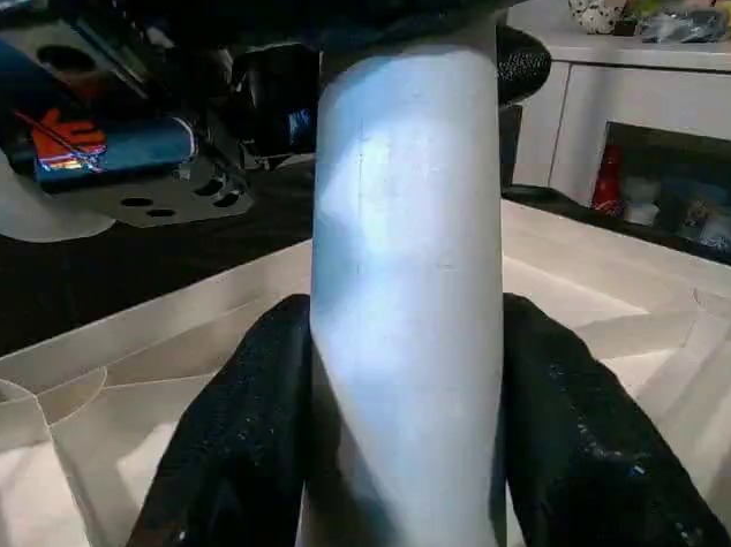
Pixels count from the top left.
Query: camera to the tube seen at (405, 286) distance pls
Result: 78 millimetres
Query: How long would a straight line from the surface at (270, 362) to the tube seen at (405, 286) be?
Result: 26 millimetres
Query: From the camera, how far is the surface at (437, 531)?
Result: 75 millimetres
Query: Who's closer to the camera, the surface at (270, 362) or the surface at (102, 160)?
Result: the surface at (270, 362)
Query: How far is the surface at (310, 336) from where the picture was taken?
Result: 89 millimetres
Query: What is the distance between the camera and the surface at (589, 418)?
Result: 64 millimetres
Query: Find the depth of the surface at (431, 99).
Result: 83 millimetres
